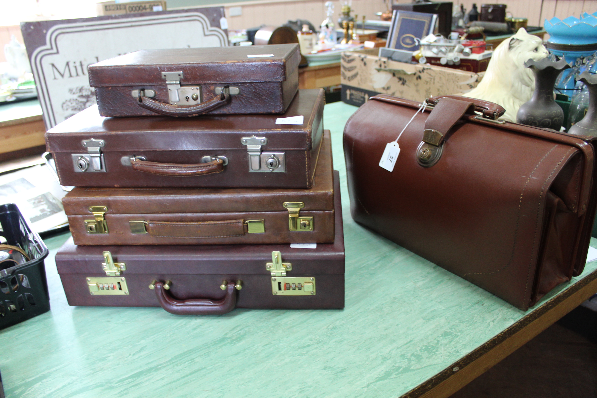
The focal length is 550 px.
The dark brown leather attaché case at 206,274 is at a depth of 3 feet.
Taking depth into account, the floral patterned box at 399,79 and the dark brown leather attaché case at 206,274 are 3 feet apart.
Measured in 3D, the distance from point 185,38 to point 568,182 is 3 feet.
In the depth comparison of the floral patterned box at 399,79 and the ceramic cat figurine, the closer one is the ceramic cat figurine.
